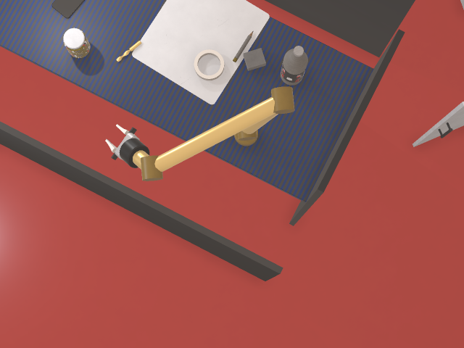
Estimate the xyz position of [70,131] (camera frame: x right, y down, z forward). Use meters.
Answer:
(-0.662, -0.174, 3.953)

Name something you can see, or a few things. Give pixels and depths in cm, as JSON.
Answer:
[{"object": "marker", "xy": [243, 47], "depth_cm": 319.2}, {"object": "jar", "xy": [76, 43], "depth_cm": 308.2}]

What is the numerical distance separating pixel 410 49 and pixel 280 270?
1.554 meters

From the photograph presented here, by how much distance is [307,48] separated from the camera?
320.7 centimetres

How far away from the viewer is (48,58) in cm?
319.7

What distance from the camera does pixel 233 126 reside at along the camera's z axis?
268.1 cm

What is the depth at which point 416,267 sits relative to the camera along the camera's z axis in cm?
388.9

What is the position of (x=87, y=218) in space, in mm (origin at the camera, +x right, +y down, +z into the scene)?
(-586, 181, 3906)

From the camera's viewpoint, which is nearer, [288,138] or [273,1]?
[288,138]

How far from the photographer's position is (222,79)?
125.62 inches

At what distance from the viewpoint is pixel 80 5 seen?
10.555 ft

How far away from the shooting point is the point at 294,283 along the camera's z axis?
3877mm

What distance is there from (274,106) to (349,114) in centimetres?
59.0

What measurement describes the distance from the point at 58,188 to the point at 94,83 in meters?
0.856

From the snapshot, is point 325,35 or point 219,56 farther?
point 325,35

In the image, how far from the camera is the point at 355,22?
374.2 cm

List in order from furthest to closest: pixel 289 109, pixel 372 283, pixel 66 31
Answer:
1. pixel 372 283
2. pixel 66 31
3. pixel 289 109

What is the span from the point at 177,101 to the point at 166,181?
31.50 inches
